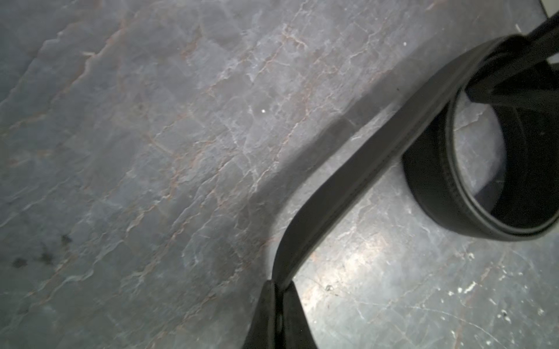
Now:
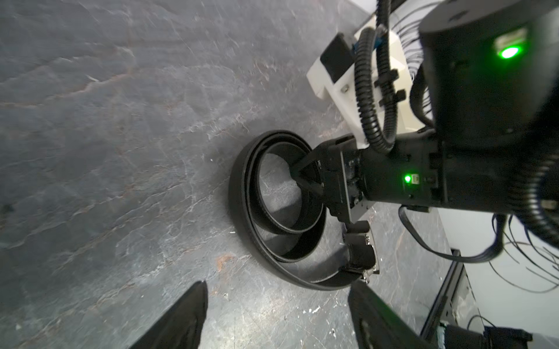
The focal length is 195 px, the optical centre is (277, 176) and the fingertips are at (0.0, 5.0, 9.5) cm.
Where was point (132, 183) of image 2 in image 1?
[175, 174]
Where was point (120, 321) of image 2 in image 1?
[214, 337]
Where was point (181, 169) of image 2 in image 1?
[227, 137]
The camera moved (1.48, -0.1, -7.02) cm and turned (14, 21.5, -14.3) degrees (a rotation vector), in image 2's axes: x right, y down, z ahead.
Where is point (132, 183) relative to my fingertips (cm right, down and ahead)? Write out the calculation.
Same point in image 1: (175, 174)
Lens distortion: small
Corrected for the turn = (175, 174) rotated by (-14, -21.5, 14.3) degrees = (49, 184)
Disparity in x = 49 - 132 = -83 px
Pixels from centre = 49 - 277 = -228 px
Depth = (focal length * move right - pixels from centre * move ahead) / disparity = (195 * 1.48 - (-228) * (-7.02)) / (-83) = (288.6 - 1600.56) / (-83) = -1311.96 / (-83) = 15.8 cm
Right of the camera = (x - centre x) * depth / focal length = (132 - 277) * 15.8 / 195 = -11.7 cm
Down from the camera = (y - centre y) * depth / focal length = (183 - 176) * 15.8 / 195 = 0.6 cm
From the fingertips = (right, down, depth) - fingertips = (-11.7, 0.6, 15.8) - (0.0, 5.0, 9.5) = (-11.7, -4.4, 6.3) cm
Between the fingers? no
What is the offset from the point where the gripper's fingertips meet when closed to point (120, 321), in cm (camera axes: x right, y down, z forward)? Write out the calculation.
Same point in image 1: (214, 337)
Lens distortion: small
Corrected for the turn = (214, 337) rotated by (-14, -21.5, 14.3) degrees = (-13, 477)
Disparity in y = 477 - 321 = 156 px
Pixels from centre = 477 - 176 = 301 px
Depth = (focal length * move down - pixels from centre * move ahead) / disparity = (195 * (-0.1) - 301 * (-7.02)) / 156 = (-19.5 - (-2113.02)) / 156 = 2093.52 / 156 = 13.4 cm
Right of the camera ~ -10.8 cm
Down from the camera ~ 9.3 cm
From the fingertips = (right, down, depth) - fingertips = (-10.8, 9.3, 13.4) - (0.0, 5.0, 9.5) = (-10.8, 4.3, 3.9) cm
Between the fingers? no
